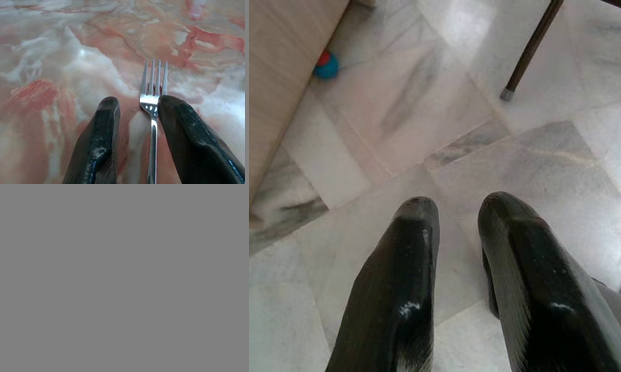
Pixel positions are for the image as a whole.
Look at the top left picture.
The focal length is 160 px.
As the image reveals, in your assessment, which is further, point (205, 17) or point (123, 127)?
point (205, 17)

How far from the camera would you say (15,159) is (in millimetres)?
108

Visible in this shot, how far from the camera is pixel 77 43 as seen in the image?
0.197 metres

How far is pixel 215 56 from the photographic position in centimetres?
18.1

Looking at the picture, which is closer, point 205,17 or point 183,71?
point 183,71

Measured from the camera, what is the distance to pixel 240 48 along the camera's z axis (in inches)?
7.51

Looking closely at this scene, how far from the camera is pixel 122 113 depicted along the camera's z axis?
13.1 centimetres

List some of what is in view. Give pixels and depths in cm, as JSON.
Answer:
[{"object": "silver fork", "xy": [153, 96], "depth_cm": 14.0}]

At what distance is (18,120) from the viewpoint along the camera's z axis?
128 millimetres

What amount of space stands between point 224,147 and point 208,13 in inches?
10.39

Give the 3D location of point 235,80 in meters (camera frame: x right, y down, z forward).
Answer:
(0.117, -0.010, 0.156)

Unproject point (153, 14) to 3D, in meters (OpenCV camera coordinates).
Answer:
(0.050, -0.122, 0.248)

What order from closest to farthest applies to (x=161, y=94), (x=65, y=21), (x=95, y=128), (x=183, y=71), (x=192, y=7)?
(x=95, y=128) < (x=161, y=94) < (x=183, y=71) < (x=65, y=21) < (x=192, y=7)

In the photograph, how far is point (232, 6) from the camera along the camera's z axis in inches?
10.60

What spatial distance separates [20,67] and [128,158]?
0.496 feet

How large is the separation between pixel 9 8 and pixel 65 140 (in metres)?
0.276

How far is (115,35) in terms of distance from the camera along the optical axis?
0.209m

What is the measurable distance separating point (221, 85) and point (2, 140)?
0.650ft
